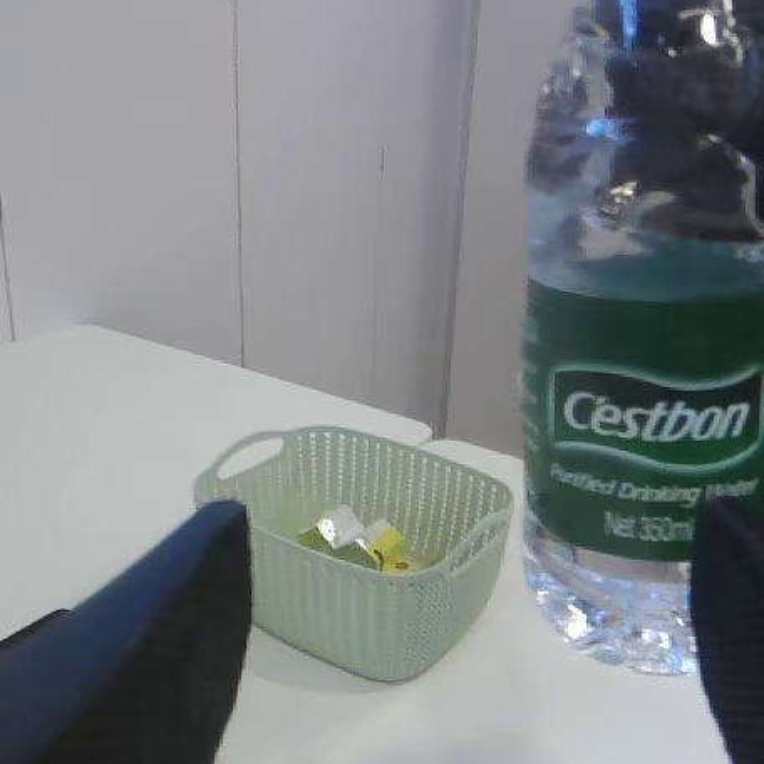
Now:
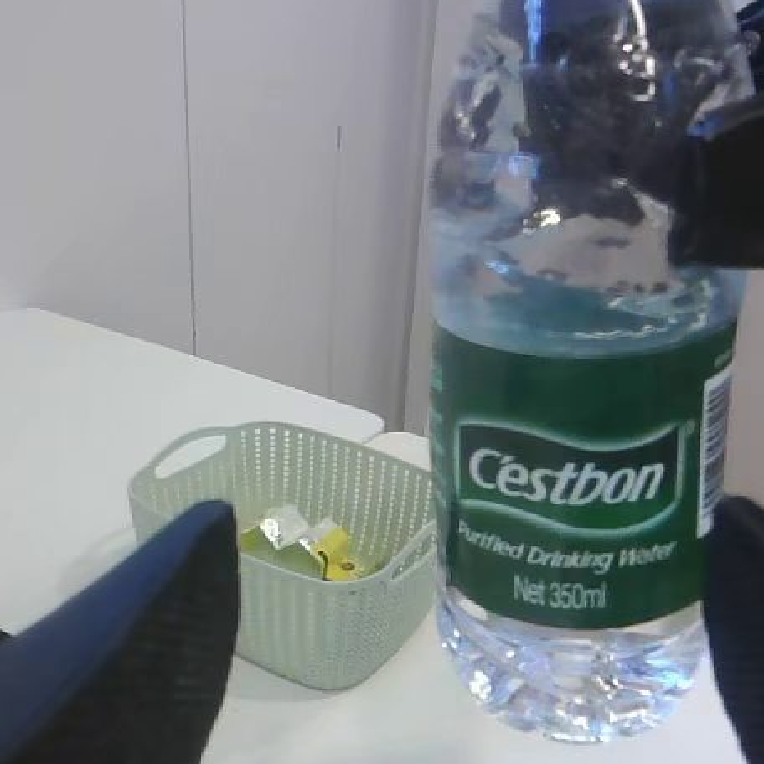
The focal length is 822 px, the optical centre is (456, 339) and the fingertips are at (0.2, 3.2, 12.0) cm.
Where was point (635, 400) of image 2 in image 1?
[723, 341]
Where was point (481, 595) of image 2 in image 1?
[572, 532]
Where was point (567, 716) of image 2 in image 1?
[651, 648]
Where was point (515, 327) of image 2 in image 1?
[611, 277]
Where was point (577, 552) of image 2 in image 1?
[666, 486]
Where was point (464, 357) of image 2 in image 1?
[560, 309]
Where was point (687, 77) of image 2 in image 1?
out of view
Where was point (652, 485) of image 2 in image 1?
[738, 423]
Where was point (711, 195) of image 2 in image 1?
out of view
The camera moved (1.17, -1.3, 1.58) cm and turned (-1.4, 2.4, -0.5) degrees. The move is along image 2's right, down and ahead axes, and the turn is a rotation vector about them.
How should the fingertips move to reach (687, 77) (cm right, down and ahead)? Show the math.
Match in image 1: out of view, so can't triangulate
Depth ≈ 15.4 cm
Right of the camera = (x − centre x) × depth ÷ focal length = (687 − 456) × 15.4 ÷ 822 = 4.3 cm
Down from the camera = (y − centre y) × depth ÷ focal length = (77 − 339) × 15.4 ÷ 822 = -4.9 cm
From the fingertips = (right, down, depth) − fingertips = (4.3, -4.9, 15.4) − (0.2, 3.2, 12.0) = (4.1, -8.1, 3.4) cm
If I closed now, would that point be between the fingertips? no
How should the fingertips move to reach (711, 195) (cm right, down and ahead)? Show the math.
Match in image 1: out of view, so can't triangulate
Depth ≈ 15.3 cm
Right of the camera = (x − centre x) × depth ÷ focal length = (711 − 456) × 15.3 ÷ 822 = 4.7 cm
Down from the camera = (y − centre y) × depth ÷ focal length = (195 − 339) × 15.3 ÷ 822 = -2.7 cm
From the fingertips = (right, down, depth) − fingertips = (4.7, -2.7, 15.3) − (0.2, 3.2, 12.0) = (4.5, -5.9, 3.3) cm
If I closed now, would that point be between the fingertips? no
